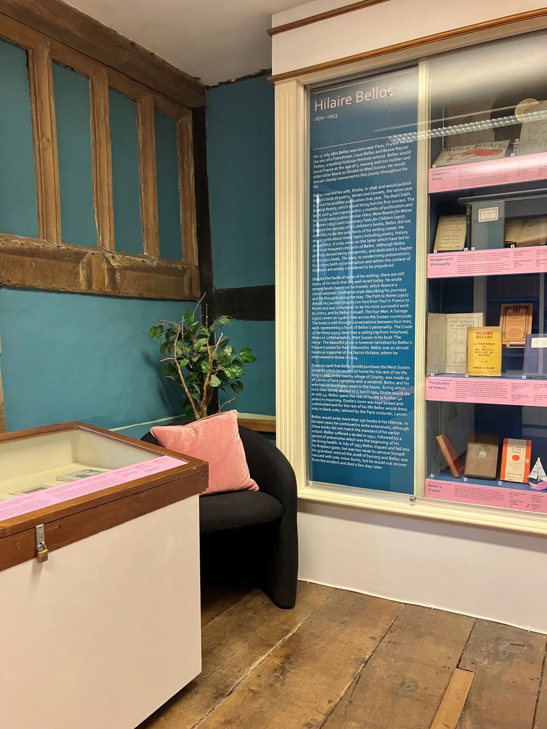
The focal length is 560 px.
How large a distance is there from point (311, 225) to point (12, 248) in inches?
54.5

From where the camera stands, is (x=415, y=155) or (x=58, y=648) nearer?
(x=58, y=648)

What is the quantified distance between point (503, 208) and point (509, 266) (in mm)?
266

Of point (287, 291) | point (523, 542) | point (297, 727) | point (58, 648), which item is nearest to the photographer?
point (58, 648)

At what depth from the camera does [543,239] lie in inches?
91.4

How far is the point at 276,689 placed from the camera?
1.98 meters

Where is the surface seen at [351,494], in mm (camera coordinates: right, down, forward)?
(381, 634, 2727)

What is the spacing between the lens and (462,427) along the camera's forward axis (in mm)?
2598

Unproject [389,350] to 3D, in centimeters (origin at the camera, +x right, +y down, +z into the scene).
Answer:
(54, -7, 259)

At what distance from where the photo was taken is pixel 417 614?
8.17 feet

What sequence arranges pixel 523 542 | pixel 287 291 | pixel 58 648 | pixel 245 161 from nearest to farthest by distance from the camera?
1. pixel 58 648
2. pixel 523 542
3. pixel 287 291
4. pixel 245 161

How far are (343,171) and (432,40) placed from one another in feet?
2.10

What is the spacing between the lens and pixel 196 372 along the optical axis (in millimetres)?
3031

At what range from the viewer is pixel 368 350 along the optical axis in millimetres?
2645

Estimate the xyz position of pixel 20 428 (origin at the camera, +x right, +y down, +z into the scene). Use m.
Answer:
(-1.15, 0.29, 2.53)

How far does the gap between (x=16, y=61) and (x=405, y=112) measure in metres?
1.75

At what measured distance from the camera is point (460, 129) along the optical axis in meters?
2.46

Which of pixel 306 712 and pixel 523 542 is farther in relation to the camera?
pixel 523 542

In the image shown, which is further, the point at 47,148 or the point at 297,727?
the point at 47,148

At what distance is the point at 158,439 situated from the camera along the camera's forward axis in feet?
8.31

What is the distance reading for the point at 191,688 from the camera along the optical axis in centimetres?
199

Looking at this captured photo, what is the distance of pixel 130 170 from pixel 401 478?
2178mm

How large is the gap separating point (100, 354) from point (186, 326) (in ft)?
1.95
